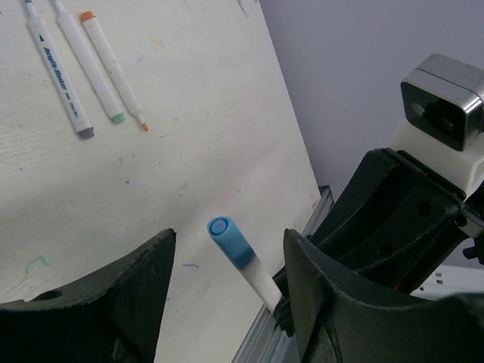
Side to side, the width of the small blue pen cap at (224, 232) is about 1 centimetre.
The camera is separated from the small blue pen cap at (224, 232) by 13 centimetres.
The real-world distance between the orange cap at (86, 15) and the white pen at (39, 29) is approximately 5 centimetres.
